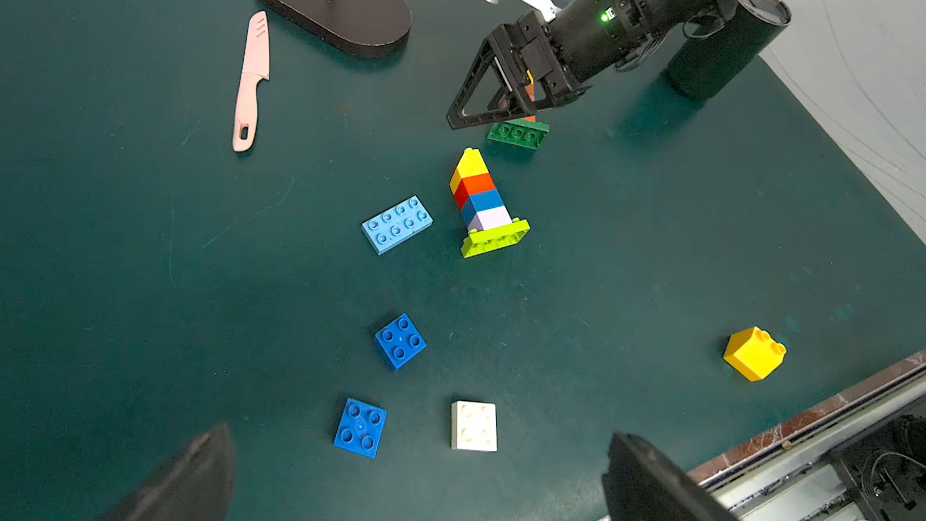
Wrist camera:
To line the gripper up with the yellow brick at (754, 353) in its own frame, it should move 32 centimetres right and 17 centimetres down.
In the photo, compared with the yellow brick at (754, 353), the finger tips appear lower.
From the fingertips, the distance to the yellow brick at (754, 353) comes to 42 centimetres.
